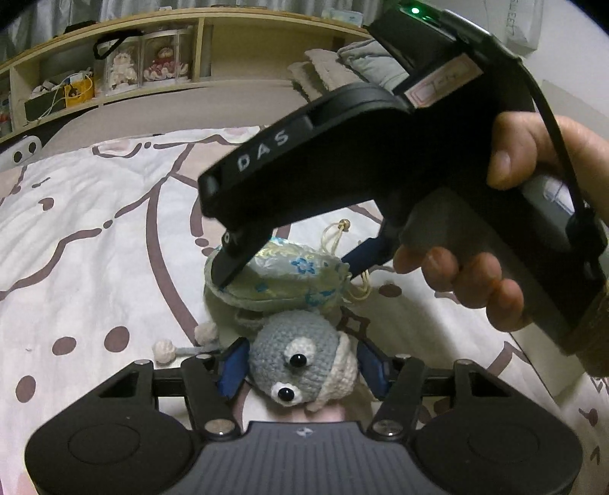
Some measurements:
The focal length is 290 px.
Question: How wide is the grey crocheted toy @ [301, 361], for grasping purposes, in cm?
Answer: 5.3 cm

